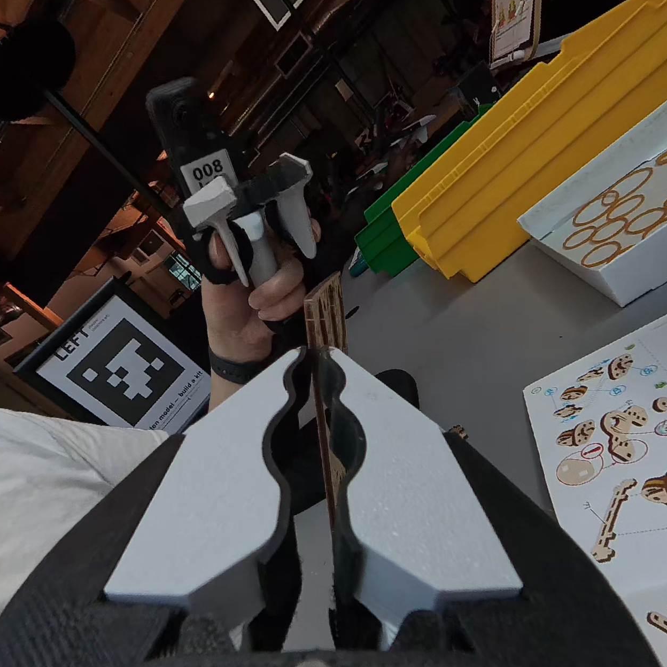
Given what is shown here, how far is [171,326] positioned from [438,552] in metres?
0.87

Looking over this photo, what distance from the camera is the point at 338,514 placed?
0.07 m

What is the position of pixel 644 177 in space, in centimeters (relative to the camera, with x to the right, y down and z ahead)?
(26.7, -13.0, 40.4)

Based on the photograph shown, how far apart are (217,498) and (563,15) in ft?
15.05

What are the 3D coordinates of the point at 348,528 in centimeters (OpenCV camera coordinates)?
(0.2, 3.4, 7.0)

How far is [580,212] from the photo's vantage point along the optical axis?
439 millimetres

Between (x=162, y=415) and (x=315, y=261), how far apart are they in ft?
1.77

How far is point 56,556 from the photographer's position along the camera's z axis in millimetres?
64

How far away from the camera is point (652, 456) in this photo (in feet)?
0.62

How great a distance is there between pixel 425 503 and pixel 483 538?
0.037 ft

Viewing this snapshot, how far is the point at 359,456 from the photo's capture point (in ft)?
0.29

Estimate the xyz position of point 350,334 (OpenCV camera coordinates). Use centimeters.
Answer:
(2.4, 0.7, 71.5)

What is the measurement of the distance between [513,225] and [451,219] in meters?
0.07

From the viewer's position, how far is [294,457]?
43.3cm

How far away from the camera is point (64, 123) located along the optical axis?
487.4 cm

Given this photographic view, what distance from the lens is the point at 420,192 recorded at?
64.6cm

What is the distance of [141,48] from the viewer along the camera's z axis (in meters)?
4.64
